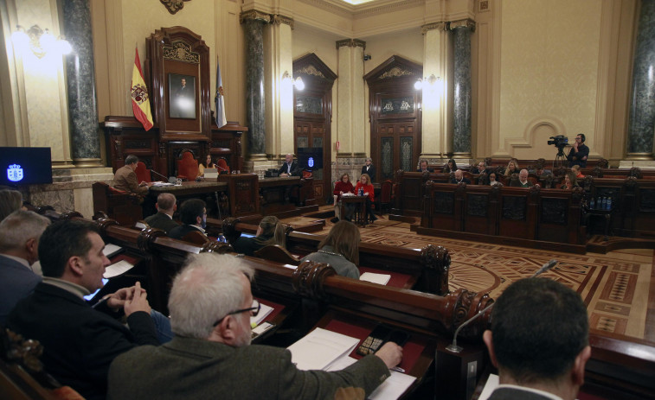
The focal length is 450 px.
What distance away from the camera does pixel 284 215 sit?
9312 mm

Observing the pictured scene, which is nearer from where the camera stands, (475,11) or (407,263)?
(407,263)

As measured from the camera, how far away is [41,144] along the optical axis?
6562mm

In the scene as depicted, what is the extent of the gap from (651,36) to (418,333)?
9461 mm

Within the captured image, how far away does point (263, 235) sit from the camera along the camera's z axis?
3393mm

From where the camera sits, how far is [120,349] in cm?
149

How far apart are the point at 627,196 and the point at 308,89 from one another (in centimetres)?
755

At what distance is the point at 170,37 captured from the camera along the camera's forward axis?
8.31 meters

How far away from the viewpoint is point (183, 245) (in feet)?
9.16

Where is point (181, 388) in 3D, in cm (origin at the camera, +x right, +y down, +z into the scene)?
(-35, 45, 107)

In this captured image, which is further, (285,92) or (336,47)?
(336,47)

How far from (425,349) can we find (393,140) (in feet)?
35.8

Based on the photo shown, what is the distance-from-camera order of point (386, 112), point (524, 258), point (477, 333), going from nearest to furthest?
point (477, 333)
point (524, 258)
point (386, 112)

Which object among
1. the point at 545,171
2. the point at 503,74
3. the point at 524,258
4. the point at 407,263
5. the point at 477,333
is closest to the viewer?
the point at 477,333

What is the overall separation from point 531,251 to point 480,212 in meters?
0.99

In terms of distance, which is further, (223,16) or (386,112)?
(386,112)

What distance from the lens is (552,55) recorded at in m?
9.68

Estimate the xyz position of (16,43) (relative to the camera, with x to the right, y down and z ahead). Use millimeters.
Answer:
(-4308, -2172, 6227)

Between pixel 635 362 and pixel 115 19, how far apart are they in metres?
8.59

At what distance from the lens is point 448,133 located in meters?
10.7

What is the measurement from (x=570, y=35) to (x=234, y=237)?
8.85m

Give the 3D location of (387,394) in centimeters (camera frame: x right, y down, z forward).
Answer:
(19, 62, 142)

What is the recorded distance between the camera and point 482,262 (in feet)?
18.9
